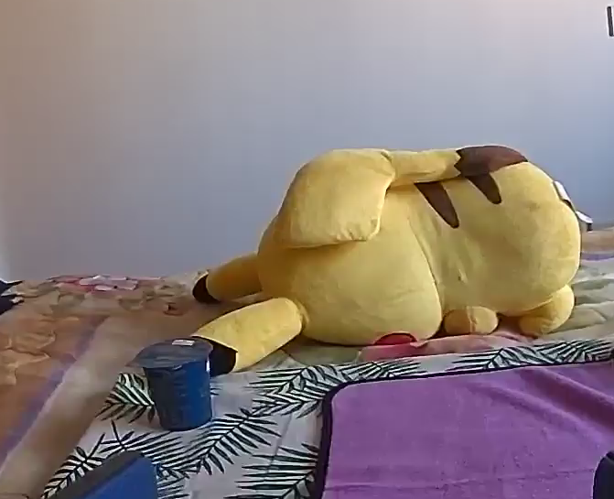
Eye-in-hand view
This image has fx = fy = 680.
(1) The towel at (492,453) and the cup at (178,383): which of them is farther from the lens?
(1) the towel (2) the cup
Solution: (2) the cup
(2) The plush toy at (419,250) and the spot at pixel (159,214): which of them is farther from the lens?
(1) the plush toy at (419,250) (2) the spot at pixel (159,214)
Solution: (2) the spot at pixel (159,214)
(3) The spot at pixel (98,332) and the white cloth at (227,488): which of them is farther from the lens?
(1) the white cloth at (227,488) (2) the spot at pixel (98,332)
Solution: (2) the spot at pixel (98,332)
